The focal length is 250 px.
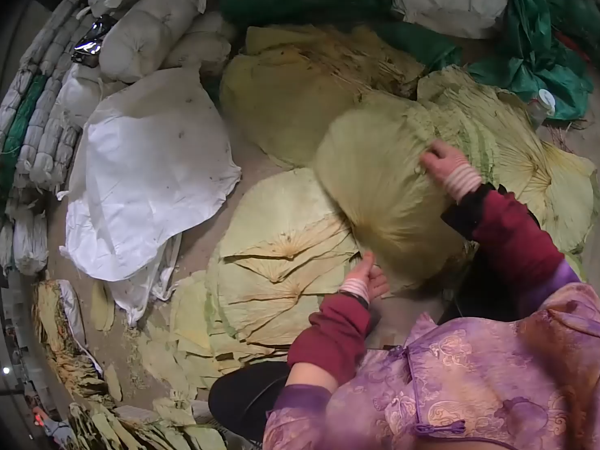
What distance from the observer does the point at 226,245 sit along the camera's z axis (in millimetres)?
779

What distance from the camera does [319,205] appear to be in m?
0.735

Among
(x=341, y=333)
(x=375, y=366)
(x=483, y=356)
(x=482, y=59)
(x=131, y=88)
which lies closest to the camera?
(x=483, y=356)

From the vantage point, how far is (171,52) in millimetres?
800

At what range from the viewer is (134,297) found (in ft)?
2.997

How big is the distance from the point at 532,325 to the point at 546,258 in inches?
5.20

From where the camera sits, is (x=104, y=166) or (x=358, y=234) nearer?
(x=358, y=234)

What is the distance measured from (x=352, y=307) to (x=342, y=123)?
1.369 ft

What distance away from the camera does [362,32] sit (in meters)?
0.697

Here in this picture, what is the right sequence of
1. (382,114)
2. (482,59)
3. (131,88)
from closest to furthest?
1. (382,114)
2. (482,59)
3. (131,88)

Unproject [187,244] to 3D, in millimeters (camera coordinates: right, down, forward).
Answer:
(-441, 73, 909)

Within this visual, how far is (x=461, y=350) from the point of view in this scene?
189mm

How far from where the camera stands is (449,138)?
445 mm

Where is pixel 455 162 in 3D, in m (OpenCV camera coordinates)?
(0.239, -0.100, 0.327)

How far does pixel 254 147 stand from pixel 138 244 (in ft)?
2.018

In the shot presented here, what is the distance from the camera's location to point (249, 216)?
2.599 ft

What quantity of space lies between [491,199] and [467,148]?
202 millimetres

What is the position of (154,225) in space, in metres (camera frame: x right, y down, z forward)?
(-0.587, 0.001, 0.889)

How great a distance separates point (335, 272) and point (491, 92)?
0.770m

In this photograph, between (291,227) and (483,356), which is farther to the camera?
(291,227)

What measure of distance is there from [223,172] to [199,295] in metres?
0.458

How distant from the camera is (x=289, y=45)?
628 millimetres

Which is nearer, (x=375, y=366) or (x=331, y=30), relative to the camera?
(x=375, y=366)
